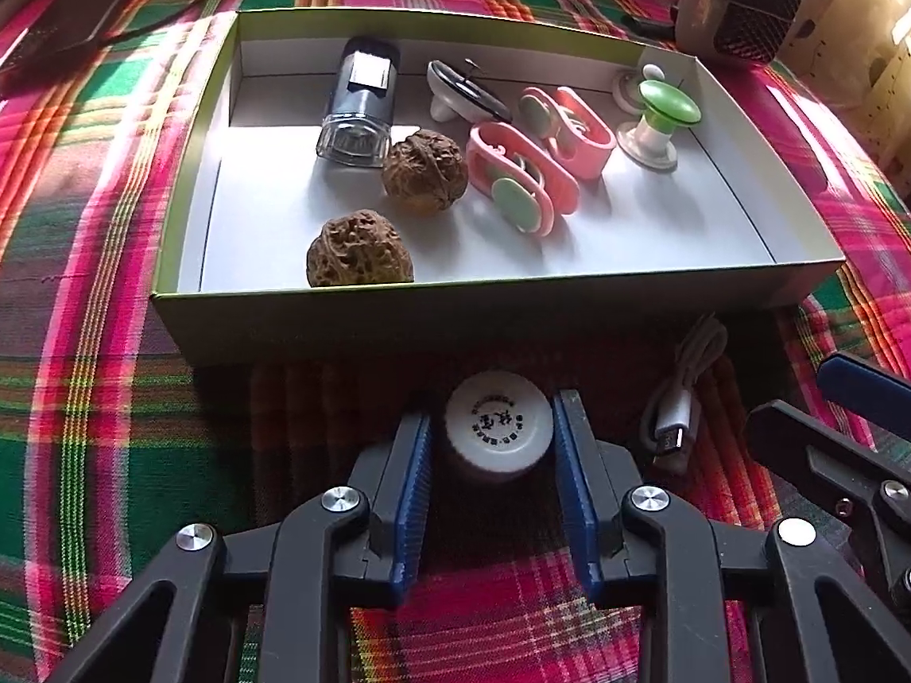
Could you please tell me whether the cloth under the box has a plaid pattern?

Yes, it does.

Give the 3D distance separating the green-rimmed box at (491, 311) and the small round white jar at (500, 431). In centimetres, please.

Roughly 3.1 cm.

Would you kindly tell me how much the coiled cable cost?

I can't tell from the photo.

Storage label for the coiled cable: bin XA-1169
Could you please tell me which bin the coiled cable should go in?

The coiled cable should go in bin XA-1169.

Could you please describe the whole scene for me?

A shallow box with a green rim sits on a colourful plaid cloth, holding two walnuts, pink clip-like items, a green-topped knob and a few other small things. In front of it, dark gripper jaws with blue pads are on either side of a round white object with dark writing on top. A coiled white cable lies to the right, next to part of another dark gripper.

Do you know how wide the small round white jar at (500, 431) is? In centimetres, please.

About 2.6 cm.

